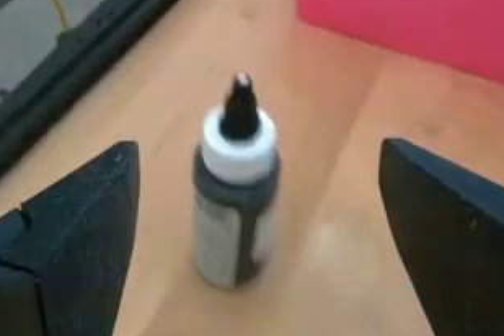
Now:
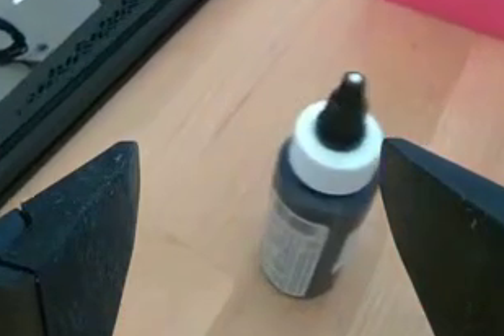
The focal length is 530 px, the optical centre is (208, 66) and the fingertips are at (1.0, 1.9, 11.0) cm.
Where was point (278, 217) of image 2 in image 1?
[199, 210]
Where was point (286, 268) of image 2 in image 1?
[212, 259]
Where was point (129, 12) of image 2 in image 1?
[80, 47]
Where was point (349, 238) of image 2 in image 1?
[261, 224]
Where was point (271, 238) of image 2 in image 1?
[198, 232]
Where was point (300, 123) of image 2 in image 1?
[207, 122]
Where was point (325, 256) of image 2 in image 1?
[243, 244]
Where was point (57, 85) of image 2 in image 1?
[6, 115]
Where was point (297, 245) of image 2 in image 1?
[218, 235]
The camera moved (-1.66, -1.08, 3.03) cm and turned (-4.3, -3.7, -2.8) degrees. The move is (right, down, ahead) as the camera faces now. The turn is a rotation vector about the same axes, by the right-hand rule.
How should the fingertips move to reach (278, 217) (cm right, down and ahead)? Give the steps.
In image 1: (199, 210)
Lens distortion: small
With the camera's turn undone = (199, 210) rotated by (4.3, 3.7, 2.8) degrees = (227, 168)
Parallax in x = 227 − 278 = -51 px
Pixels from centre = 227 − 208 = 19 px
Depth = (focal length × move right − pixels from centre × move ahead) / parallax = (530 × (-1.66) − 19 × 3.03) / (-51) = (-879.8 − 57.57) / (-51) = -937.37 / (-51) = 18.4 cm
Right of the camera = (x − centre x) × depth / focal length = (278 − 208) × 18.4 / 530 = 2.4 cm
Down from the camera = (y − centre y) × depth / focal length = (217 − 66) × 18.4 / 530 = 5.2 cm
Offset = (right, down, depth) − fingertips = (2.4, 5.2, 18.4) − (1.0, 1.9, 11.0) = (1.4, 3.3, 7.4) cm
If I closed now, would that point be between the fingertips? no
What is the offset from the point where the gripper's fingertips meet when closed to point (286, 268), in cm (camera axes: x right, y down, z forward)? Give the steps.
In image 1: (212, 259)
Lens distortion: small
With the camera's turn undone = (212, 259) rotated by (4.3, 3.7, 2.8) degrees = (238, 216)
Parallax in y = 216 − 268 = -52 px
Pixels from centre = 216 − 66 = 150 px
Depth = (focal length × move down − pixels from centre × move ahead) / parallax = (530 × (-1.08) − 150 × 3.03) / (-52) = (-572.4 − 454.5) / (-52) = -1026.9 / (-52) = 19.7 cm
Right of the camera = (x − centre x) × depth / focal length = (286 − 208) × 19.7 / 530 = 2.9 cm
Down from the camera = (y − centre y) × depth / focal length = (268 − 66) × 19.7 / 530 = 7.5 cm
Offset = (right, down, depth) − fingertips = (2.9, 7.5, 19.7) − (1.0, 1.9, 11.0) = (1.9, 5.6, 8.7) cm
If I closed now, would that point be between the fingertips? no
